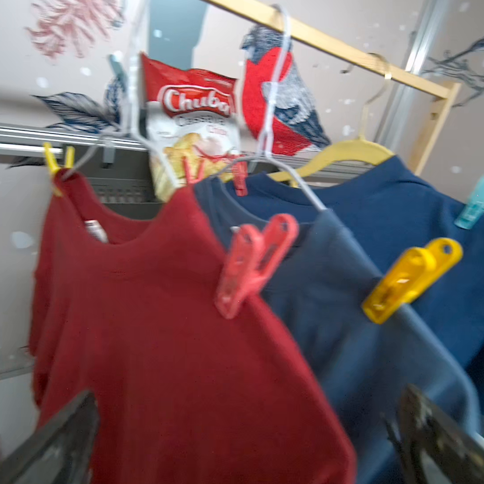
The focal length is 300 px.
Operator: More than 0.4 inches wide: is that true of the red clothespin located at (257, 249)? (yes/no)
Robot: yes
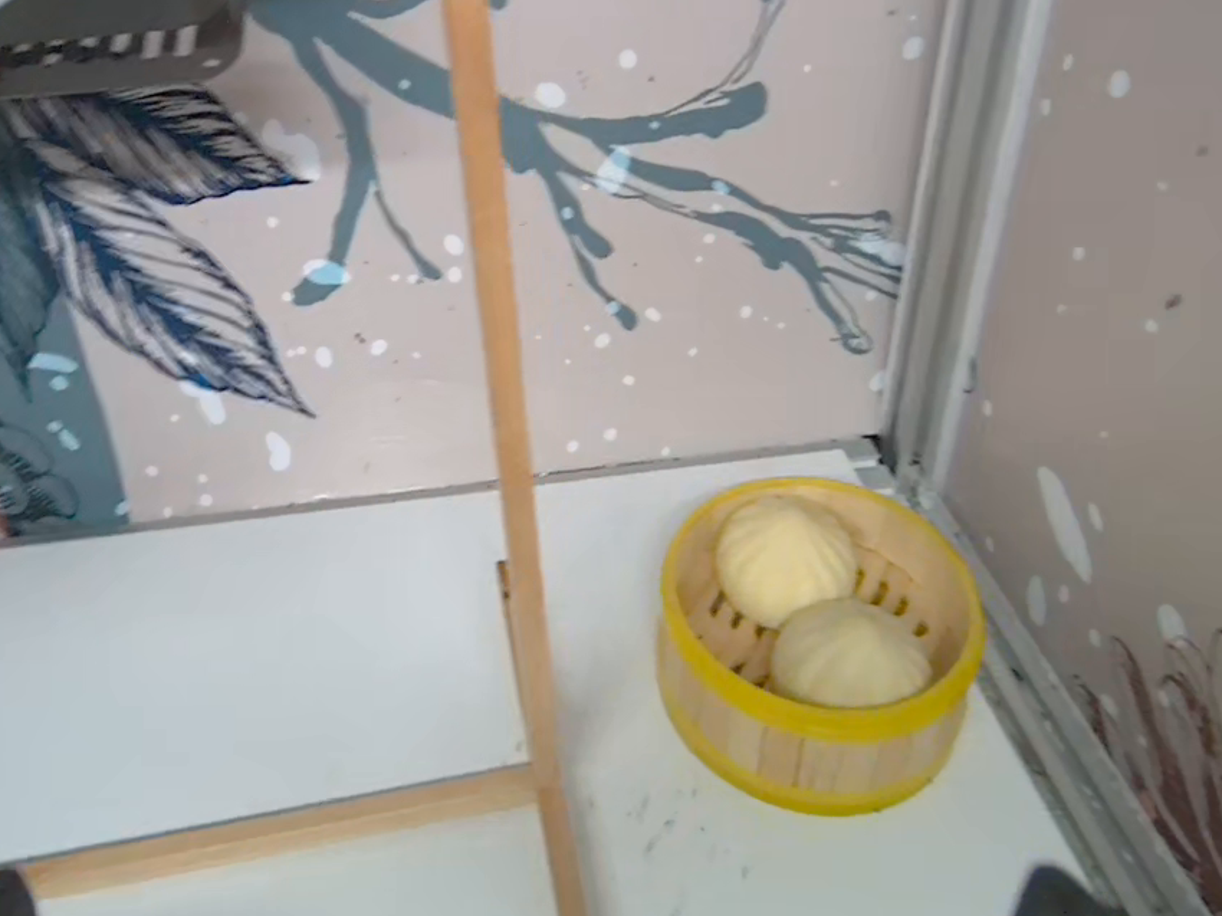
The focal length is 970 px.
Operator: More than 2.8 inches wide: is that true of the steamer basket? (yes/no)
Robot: yes
